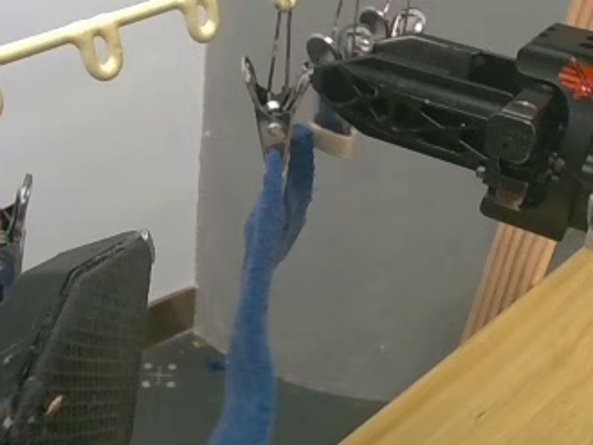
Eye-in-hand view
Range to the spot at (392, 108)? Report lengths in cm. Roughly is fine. 23 centimetres
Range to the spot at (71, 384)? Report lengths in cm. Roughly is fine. 8 centimetres
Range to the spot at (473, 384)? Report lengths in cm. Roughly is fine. 44 centimetres
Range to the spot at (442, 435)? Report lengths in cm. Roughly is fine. 41 centimetres
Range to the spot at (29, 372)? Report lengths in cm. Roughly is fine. 7 centimetres
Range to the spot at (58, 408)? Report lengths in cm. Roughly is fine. 7 centimetres
